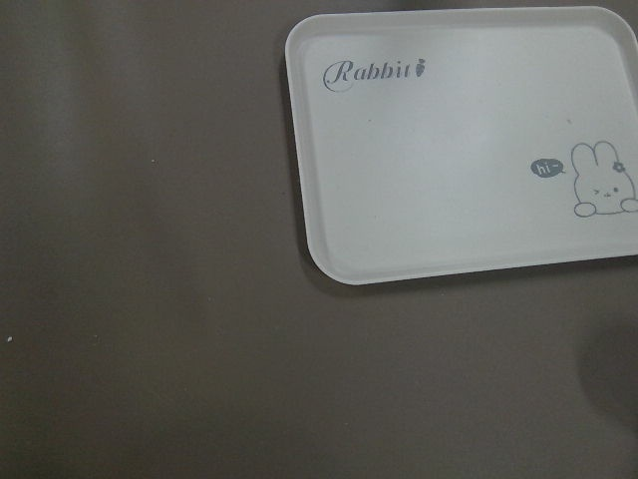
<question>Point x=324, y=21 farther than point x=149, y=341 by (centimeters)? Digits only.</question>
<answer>6.1</answer>
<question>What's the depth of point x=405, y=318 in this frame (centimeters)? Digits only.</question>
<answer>33.9</answer>
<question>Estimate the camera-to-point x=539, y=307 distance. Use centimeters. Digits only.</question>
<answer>35.1</answer>
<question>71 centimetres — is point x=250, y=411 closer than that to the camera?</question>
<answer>yes</answer>
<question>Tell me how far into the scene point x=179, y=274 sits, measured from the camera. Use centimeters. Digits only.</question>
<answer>33.0</answer>
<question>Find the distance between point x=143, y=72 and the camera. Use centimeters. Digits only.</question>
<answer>36.1</answer>
